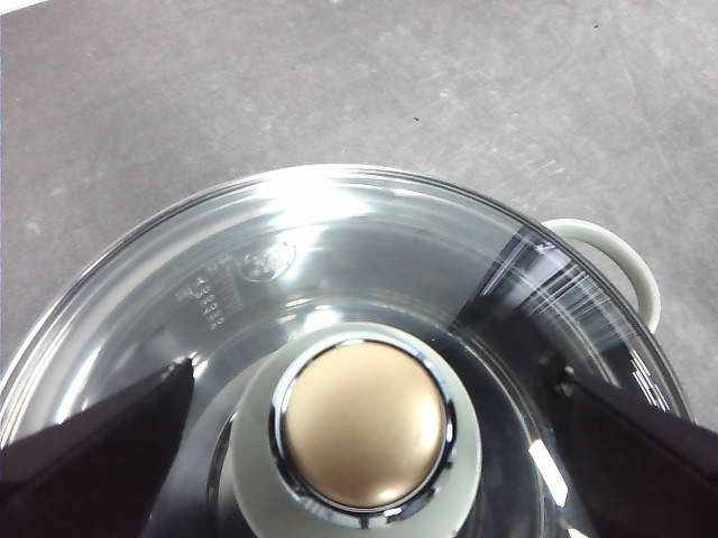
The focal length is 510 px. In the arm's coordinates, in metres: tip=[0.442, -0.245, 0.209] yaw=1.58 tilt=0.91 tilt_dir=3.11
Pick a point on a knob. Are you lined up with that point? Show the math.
Knob: pixel (362, 426)
Going straight down, the gripper lands at: (367, 372)
Offset right in the image ~ -0.002 m
Offset up in the image ~ -0.015 m
Image right, in the arm's axes = (cos(yaw), sin(yaw)) = (cos(1.58), sin(1.58)) = (-0.009, 1.000)
Image up, in the arm's axes = (-sin(yaw), cos(yaw)) = (-1.000, -0.009)
Move = offset right * image right + offset up * image up = -0.002 * (-0.009, 1.000) + (-0.015) * (-1.000, -0.009) = (0.015, -0.002) m
Target = tip + move = (0.442, -0.245) + (0.015, -0.002) = (0.457, -0.247) m
Length of the move = sqrt(0.015**2 + (-0.002)**2) = 0.015 m
Lined up (within 0.02 m)? 0.015 < 0.02, so yes
